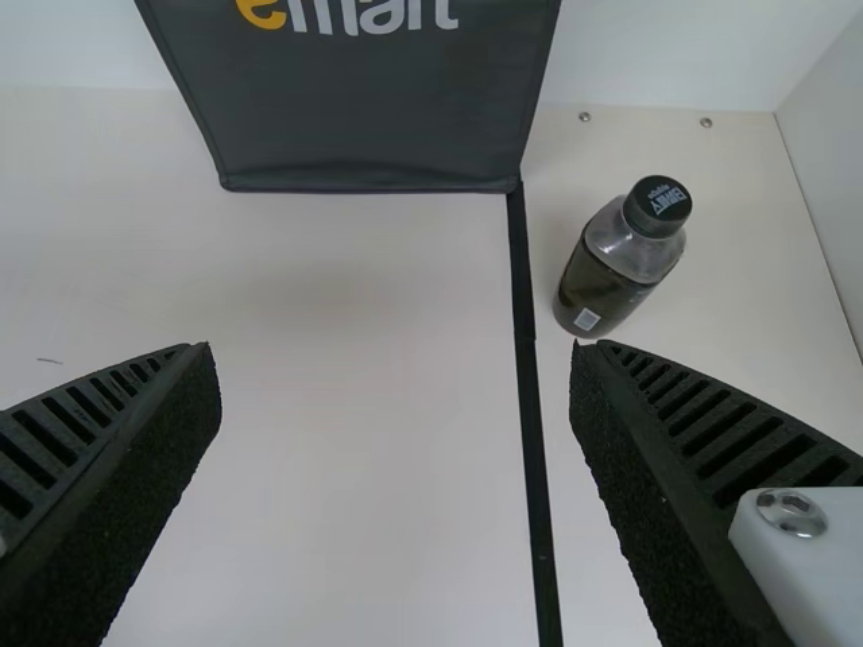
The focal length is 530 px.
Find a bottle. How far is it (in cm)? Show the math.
Position in the image: (607, 278)
Edges: (587, 224), (656, 286)
Apparent size = sqrt((656 - 587)^2 + (286 - 224)^2) = 93 px
Actual size: about 6.5 cm
Depth = focal length * actual size / apparent size = 530 * 6.5 / 93 = 37.0 cm
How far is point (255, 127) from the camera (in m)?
0.46
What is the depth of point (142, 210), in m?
0.51
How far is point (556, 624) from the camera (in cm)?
38.0
